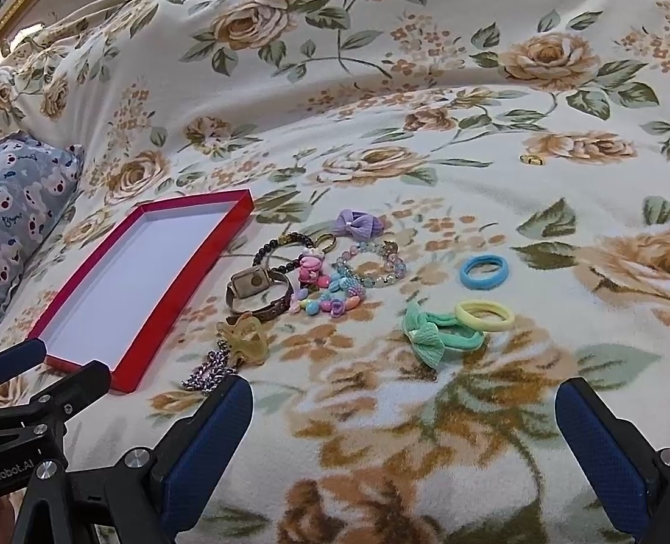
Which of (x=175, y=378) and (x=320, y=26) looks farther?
(x=320, y=26)

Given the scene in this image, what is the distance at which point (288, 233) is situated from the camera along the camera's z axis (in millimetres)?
403

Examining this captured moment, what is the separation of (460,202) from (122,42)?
824mm

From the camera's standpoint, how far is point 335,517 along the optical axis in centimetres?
15.8

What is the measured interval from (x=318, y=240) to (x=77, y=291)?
335 millimetres

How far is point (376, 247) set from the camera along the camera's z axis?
332mm

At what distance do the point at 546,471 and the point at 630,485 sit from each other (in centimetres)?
10.8

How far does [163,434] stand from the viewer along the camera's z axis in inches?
8.38

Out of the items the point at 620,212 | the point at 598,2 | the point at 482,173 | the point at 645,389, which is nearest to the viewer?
the point at 645,389

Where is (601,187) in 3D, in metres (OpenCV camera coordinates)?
(0.263, -0.088, 0.300)

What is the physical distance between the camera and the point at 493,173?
1.222 feet

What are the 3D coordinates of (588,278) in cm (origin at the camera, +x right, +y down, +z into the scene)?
(17.1, 0.5, 21.4)

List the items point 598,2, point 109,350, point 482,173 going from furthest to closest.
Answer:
1. point 598,2
2. point 482,173
3. point 109,350

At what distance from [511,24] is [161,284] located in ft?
2.323

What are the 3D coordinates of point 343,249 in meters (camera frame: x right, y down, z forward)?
(0.008, -0.021, 0.349)

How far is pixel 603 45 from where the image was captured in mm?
449

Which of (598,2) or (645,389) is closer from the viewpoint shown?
(645,389)

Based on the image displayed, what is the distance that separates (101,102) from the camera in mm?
704

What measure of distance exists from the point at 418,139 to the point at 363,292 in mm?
324

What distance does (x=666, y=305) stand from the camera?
17.0 centimetres

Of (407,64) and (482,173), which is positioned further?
(407,64)

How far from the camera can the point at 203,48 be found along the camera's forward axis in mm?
634

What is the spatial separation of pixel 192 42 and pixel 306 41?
24.6cm
